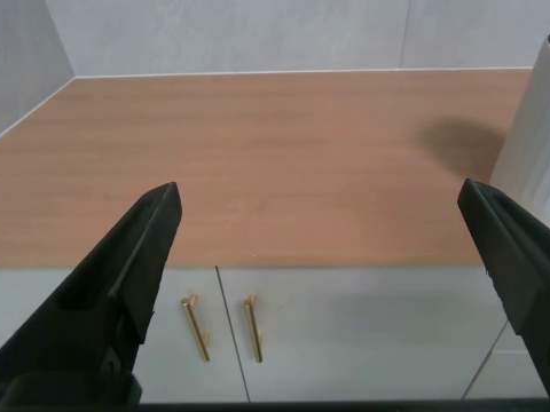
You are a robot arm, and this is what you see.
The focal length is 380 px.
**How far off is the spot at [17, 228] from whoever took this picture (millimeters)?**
494 mm

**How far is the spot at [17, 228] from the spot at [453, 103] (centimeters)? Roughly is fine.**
77 cm

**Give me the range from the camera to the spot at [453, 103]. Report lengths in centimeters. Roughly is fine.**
74 cm

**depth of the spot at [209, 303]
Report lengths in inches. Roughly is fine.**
20 in

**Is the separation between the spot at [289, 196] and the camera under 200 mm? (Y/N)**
N

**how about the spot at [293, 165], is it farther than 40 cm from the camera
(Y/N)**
Y

